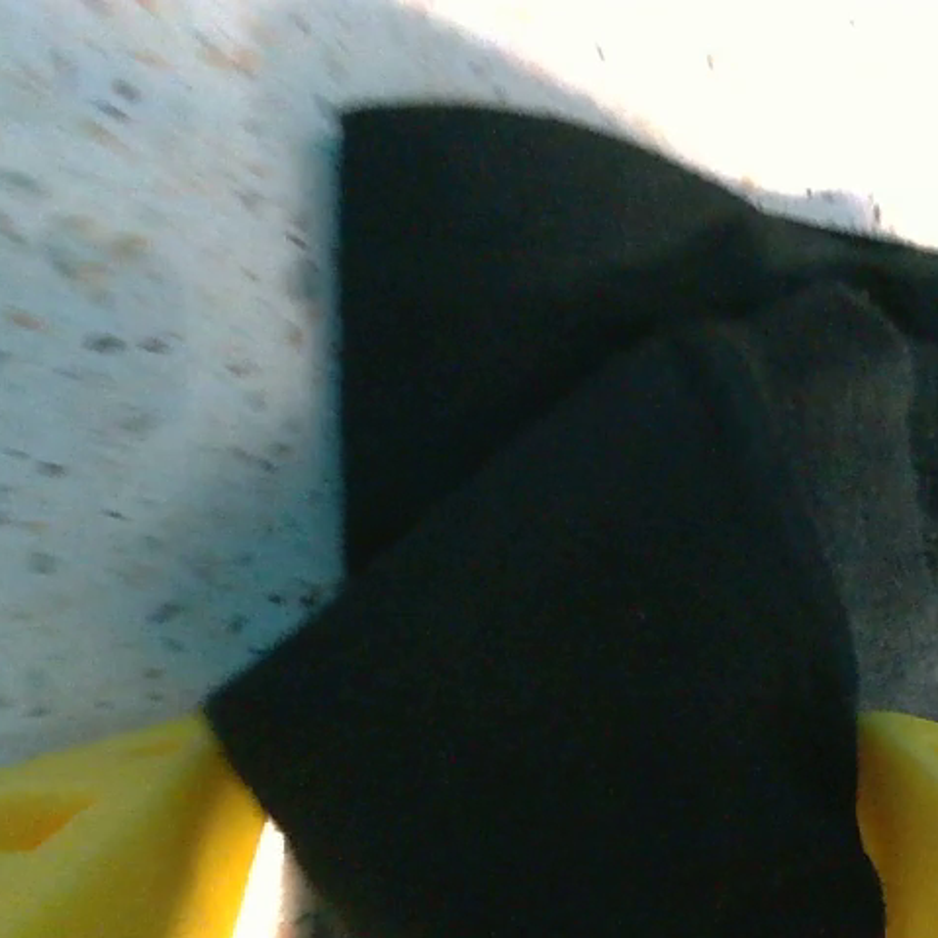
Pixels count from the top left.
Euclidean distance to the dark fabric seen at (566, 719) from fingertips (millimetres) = 13
